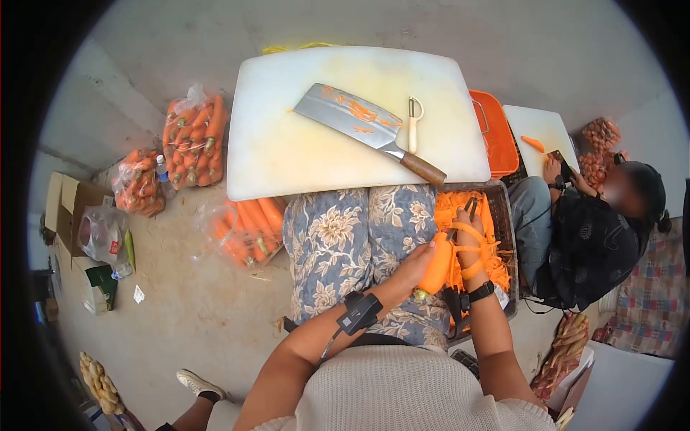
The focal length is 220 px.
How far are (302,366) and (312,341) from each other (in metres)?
0.048

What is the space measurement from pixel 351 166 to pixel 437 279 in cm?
25.4

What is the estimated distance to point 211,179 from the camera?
0.679 meters

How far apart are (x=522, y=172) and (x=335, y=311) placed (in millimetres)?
937

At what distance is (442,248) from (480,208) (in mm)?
447

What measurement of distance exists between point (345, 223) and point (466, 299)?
0.893 ft

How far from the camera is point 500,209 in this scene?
66.1 centimetres

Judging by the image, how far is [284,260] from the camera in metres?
0.782

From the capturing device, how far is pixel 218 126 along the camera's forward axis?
0.590 m

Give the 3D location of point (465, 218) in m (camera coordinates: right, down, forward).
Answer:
(0.194, -0.020, 0.394)

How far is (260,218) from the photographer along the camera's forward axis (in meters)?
0.619

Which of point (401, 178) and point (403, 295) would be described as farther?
point (401, 178)

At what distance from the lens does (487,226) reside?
2.287ft

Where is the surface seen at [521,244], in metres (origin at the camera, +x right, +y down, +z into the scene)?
(0.586, 0.061, 0.673)

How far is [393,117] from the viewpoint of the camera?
393 millimetres

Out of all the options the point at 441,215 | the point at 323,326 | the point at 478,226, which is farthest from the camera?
the point at 441,215

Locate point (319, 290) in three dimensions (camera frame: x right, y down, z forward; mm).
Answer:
(-82, 115, 390)

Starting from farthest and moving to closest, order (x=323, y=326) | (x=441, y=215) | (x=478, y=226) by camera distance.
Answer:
1. (x=441, y=215)
2. (x=478, y=226)
3. (x=323, y=326)

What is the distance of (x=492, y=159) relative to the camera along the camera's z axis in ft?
2.230

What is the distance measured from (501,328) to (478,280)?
106 mm

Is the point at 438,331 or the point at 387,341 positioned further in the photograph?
the point at 438,331

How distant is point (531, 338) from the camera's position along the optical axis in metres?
0.985

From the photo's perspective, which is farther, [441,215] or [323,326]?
[441,215]
